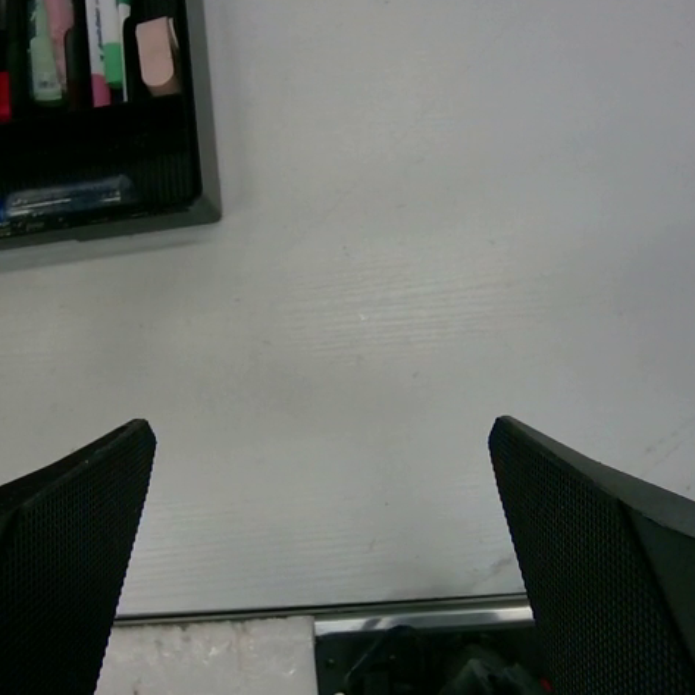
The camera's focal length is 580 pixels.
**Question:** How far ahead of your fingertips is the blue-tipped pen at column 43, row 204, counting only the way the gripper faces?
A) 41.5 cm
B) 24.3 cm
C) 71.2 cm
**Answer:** B

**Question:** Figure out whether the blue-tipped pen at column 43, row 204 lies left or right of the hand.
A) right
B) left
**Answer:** B

